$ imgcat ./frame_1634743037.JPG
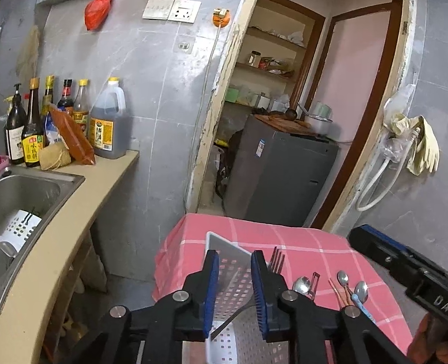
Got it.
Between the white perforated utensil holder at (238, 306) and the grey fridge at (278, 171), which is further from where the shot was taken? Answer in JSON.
{"result": "grey fridge"}
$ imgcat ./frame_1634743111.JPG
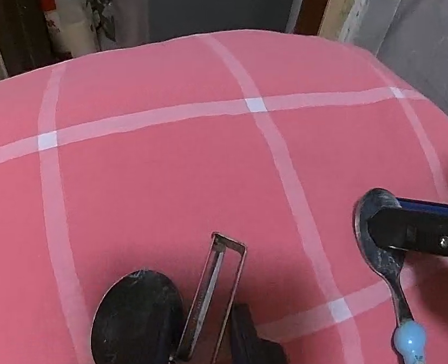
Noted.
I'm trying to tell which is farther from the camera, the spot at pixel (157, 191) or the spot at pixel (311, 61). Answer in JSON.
{"result": "spot at pixel (311, 61)"}
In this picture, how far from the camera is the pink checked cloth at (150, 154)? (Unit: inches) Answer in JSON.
{"result_in": 5.6}
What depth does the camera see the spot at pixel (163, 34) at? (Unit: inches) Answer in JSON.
{"result_in": 35.5}
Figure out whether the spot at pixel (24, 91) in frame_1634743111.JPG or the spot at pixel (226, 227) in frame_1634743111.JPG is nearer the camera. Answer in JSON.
{"result": "spot at pixel (226, 227) in frame_1634743111.JPG"}
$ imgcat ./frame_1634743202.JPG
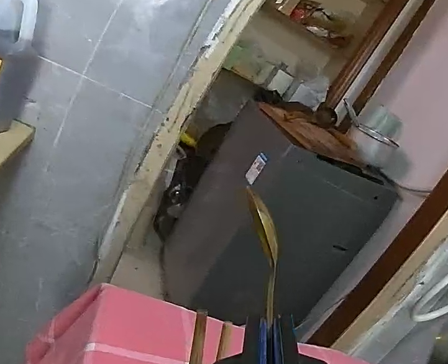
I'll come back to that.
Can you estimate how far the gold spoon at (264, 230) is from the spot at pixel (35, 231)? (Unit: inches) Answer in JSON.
{"result_in": 27.0}
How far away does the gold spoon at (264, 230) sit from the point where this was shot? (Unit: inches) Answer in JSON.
{"result_in": 5.7}
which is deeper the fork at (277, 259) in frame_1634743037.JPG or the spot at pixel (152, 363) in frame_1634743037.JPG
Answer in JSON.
{"result": "fork at (277, 259) in frame_1634743037.JPG"}
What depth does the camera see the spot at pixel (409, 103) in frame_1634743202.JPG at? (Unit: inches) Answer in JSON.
{"result_in": 57.9}
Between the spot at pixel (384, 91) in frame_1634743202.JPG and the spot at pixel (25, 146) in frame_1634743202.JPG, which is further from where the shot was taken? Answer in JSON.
{"result": "spot at pixel (384, 91) in frame_1634743202.JPG"}
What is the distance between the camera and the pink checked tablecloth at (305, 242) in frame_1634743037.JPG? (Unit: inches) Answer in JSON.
{"result_in": 17.1}
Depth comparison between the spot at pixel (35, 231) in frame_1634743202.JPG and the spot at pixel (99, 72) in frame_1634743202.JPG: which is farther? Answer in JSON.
{"result": "spot at pixel (35, 231) in frame_1634743202.JPG"}
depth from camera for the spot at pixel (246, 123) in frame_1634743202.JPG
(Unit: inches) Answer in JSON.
{"result_in": 56.1}
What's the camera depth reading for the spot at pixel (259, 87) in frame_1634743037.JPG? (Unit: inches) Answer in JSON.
{"result_in": 74.4}
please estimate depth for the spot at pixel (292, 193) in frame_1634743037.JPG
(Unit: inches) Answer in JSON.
{"result_in": 50.1}
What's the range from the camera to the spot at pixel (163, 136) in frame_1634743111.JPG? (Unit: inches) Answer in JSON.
{"result_in": 5.9}
